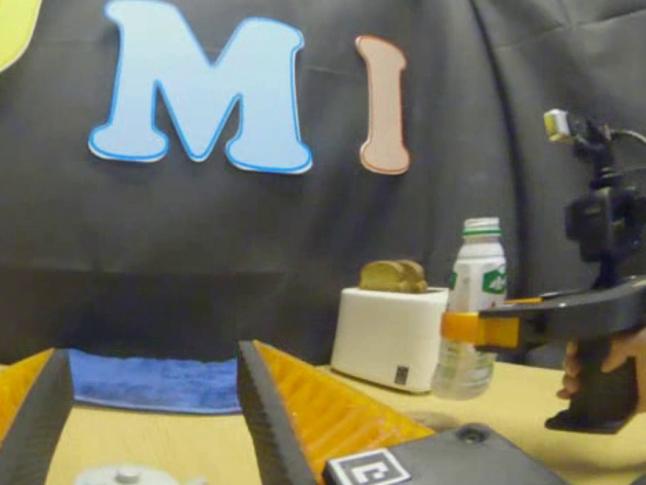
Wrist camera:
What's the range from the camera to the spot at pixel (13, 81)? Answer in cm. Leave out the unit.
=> 48.9
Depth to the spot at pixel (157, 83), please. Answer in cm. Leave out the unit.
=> 61.6
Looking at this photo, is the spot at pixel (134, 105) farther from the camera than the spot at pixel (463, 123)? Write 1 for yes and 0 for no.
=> 0
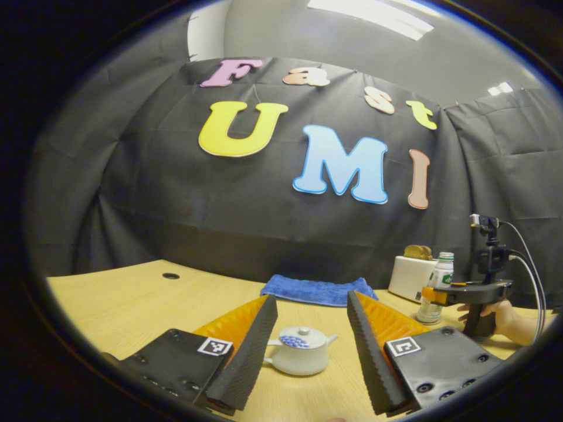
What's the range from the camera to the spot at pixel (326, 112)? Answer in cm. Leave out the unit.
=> 71.2
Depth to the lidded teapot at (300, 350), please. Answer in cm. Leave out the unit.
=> 16.8
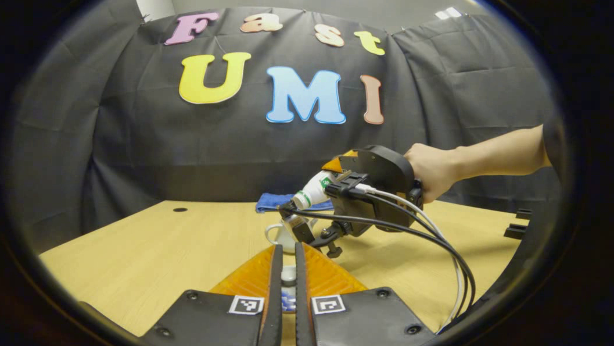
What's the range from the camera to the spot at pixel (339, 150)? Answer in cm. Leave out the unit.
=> 85.6
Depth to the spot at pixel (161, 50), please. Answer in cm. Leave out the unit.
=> 54.8
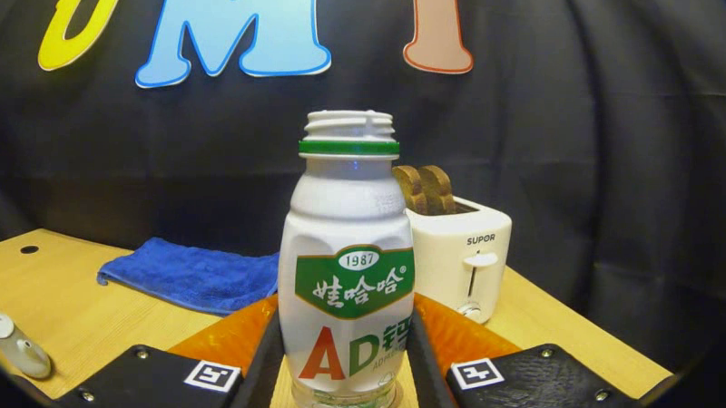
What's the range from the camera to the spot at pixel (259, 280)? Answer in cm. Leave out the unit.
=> 39.1
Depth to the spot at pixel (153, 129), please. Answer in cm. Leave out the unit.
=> 38.6
